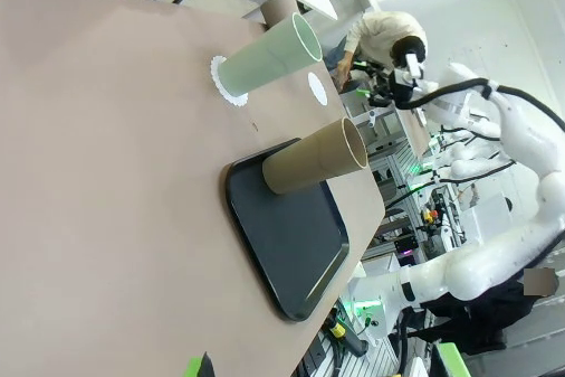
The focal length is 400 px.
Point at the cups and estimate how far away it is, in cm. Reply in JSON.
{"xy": [269, 55], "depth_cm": 59.1}
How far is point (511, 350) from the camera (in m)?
3.763
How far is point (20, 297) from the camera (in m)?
0.265
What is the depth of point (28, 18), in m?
0.325
